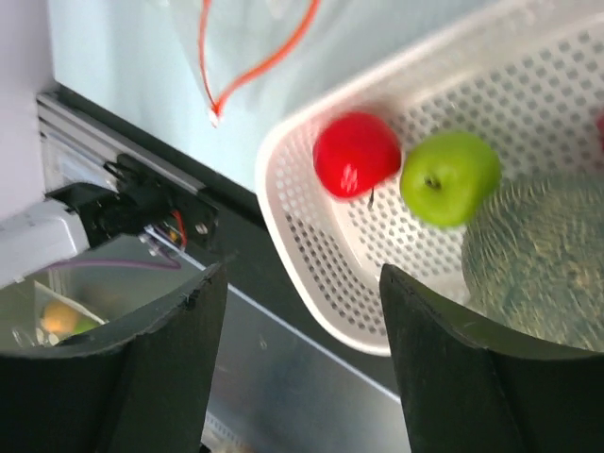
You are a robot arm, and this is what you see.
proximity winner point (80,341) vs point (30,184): Point (80,341)
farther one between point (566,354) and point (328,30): Point (328,30)
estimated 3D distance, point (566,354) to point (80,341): 3.6 inches
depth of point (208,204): 20.2 inches
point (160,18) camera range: 17.5 inches
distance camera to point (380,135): 12.3 inches
